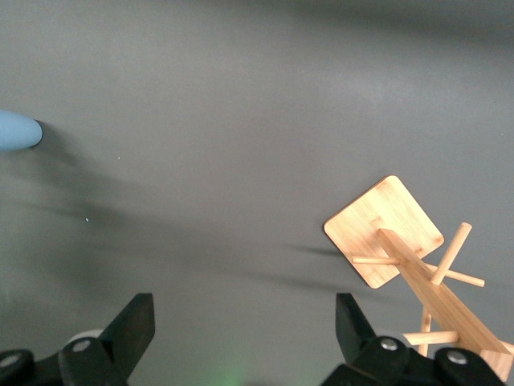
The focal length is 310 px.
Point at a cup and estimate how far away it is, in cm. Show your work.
Position in the image: (15, 131)
Edge pixels: (21, 115), (21, 149)
Span in pixels = 149 - 115 = 34 px
Real span ≈ 6.3 cm
Depth = focal length × real span / span in pixels = 310 × 6.3 / 34 = 57.4 cm
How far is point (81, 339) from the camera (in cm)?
10.9
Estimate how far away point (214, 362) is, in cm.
66.5
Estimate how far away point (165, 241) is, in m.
0.631
